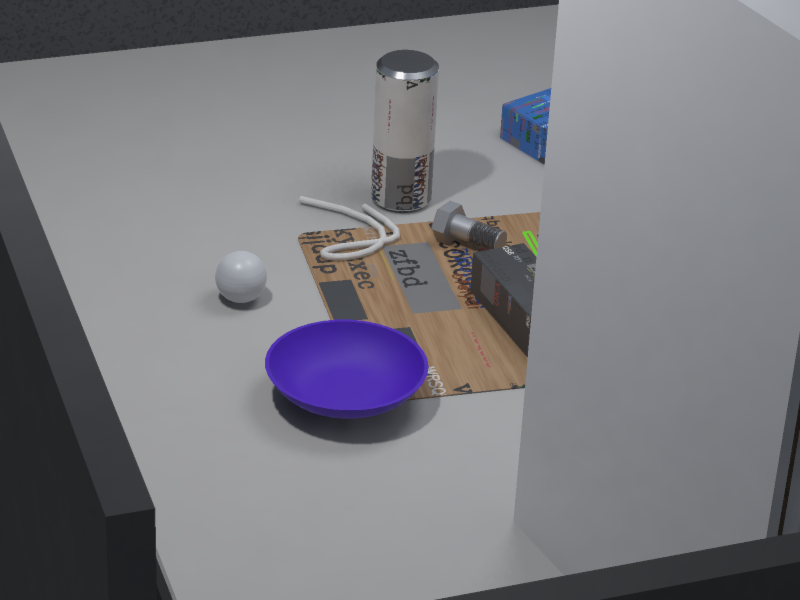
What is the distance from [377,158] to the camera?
6.329 feet

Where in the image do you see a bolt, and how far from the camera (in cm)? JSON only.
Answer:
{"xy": [465, 228], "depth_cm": 188.5}

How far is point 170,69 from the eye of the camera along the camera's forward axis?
216.4 cm

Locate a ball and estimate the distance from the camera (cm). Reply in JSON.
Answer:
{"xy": [241, 276], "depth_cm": 178.7}

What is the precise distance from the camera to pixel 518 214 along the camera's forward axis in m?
1.952

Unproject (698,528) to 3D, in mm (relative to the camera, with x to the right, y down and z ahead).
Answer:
(181, 139, 1370)

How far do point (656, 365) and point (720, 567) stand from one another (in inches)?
14.01

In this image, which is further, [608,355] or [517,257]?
[517,257]

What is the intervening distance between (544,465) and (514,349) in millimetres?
256

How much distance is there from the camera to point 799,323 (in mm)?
1230

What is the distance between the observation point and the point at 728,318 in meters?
1.290

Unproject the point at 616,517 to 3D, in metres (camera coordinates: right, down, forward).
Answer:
(0.140, 0.140, 1.455)

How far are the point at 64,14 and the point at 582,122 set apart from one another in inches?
35.49

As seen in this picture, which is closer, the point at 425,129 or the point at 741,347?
the point at 741,347

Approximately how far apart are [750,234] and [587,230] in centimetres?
17.3

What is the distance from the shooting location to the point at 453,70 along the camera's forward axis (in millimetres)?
2189

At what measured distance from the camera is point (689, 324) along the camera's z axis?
4.354ft

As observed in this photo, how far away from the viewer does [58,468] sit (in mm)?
993
